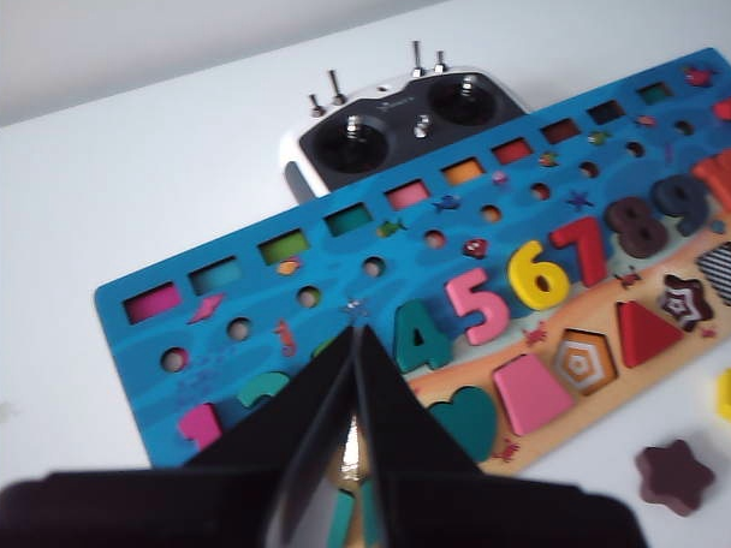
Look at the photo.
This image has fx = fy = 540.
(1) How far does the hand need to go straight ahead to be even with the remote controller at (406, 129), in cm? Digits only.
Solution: 24.9
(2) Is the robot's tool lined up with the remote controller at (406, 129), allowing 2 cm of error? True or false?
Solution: True
